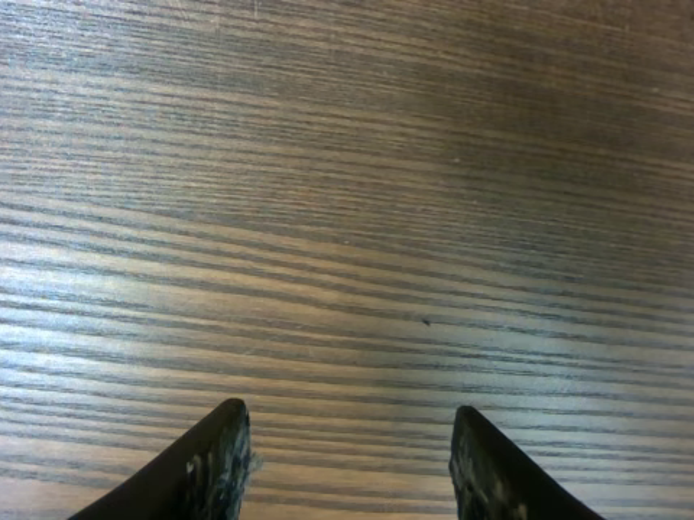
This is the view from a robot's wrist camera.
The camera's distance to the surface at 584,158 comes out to 14.6 cm.
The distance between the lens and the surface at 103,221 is 14.0 cm.
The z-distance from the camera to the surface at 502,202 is 14.9 cm.
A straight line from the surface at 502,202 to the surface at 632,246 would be 5.2 cm long.
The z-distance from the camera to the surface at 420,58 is 13.1 cm.
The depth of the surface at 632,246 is 16.0 cm.
